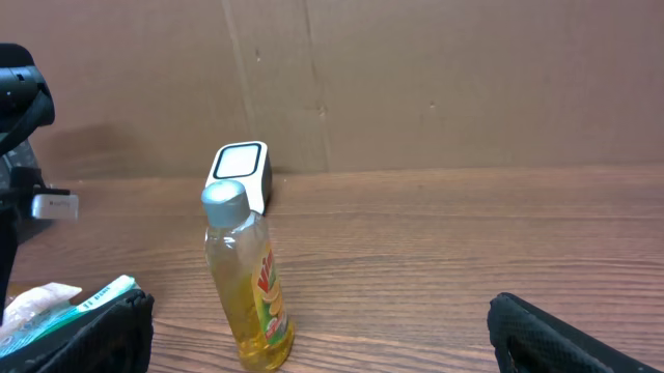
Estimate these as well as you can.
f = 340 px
Relative to my fingers, the bottle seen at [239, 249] is on my left.
The axial distance from the jaws to the bottle is 13 centimeters.
